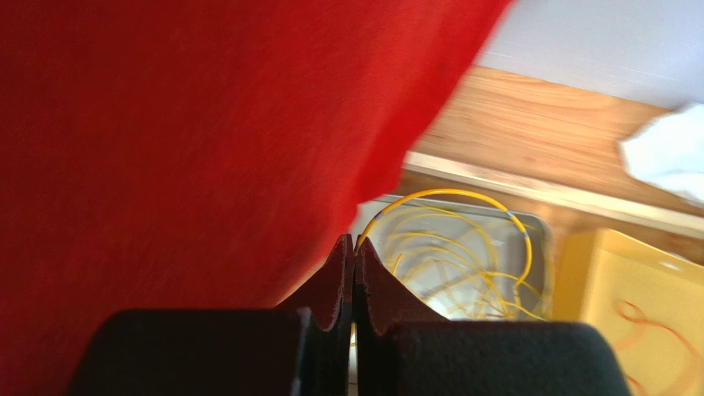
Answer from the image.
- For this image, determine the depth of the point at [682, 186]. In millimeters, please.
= 374
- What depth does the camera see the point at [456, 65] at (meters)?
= 0.198
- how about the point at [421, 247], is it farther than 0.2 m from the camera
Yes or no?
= yes
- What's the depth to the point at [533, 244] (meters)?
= 0.359
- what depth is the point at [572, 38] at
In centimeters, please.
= 33.9
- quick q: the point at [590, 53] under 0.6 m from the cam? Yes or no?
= yes
